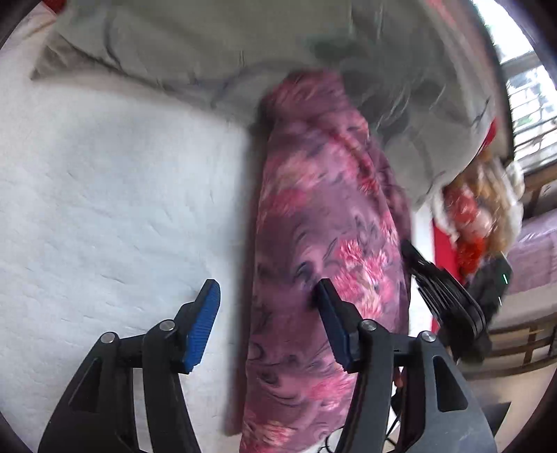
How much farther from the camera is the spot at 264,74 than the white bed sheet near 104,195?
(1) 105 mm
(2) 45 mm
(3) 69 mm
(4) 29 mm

(2) 45 mm

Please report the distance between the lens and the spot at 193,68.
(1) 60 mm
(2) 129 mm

(2) 129 mm

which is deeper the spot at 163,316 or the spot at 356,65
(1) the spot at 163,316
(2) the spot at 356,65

(2) the spot at 356,65

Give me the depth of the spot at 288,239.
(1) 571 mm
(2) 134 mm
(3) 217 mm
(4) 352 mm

(2) 134 mm

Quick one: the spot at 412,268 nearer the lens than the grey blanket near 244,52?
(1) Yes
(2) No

(2) No

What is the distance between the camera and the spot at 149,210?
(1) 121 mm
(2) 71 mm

(1) 121 mm

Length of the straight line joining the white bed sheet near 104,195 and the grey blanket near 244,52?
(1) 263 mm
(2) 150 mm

(2) 150 mm

